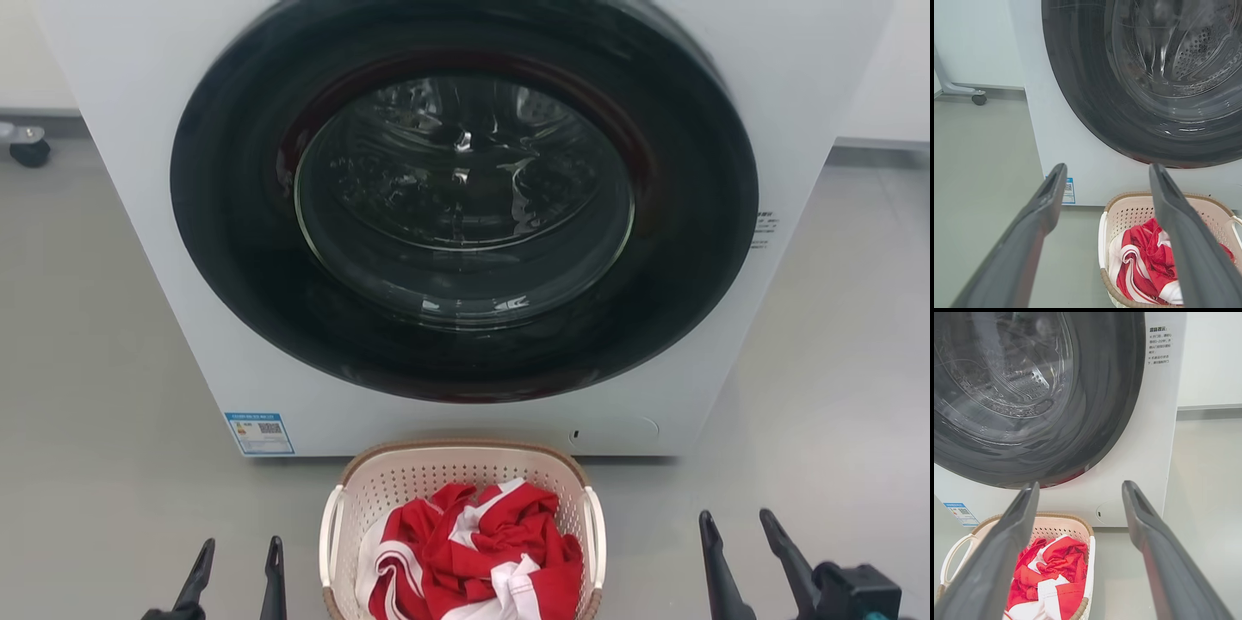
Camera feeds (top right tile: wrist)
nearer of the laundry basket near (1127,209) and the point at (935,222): The laundry basket near (1127,209)
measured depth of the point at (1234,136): 394 millimeters
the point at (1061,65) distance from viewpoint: 356 millimeters
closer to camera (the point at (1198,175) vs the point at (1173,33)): The point at (1173,33)
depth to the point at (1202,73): 385 millimeters
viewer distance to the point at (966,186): 688 millimeters
